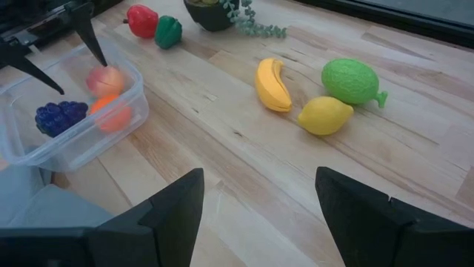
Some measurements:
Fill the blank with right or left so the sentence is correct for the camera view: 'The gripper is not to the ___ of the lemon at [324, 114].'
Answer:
right
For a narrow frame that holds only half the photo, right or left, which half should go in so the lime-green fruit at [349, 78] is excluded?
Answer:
left
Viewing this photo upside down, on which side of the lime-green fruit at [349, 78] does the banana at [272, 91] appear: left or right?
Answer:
right
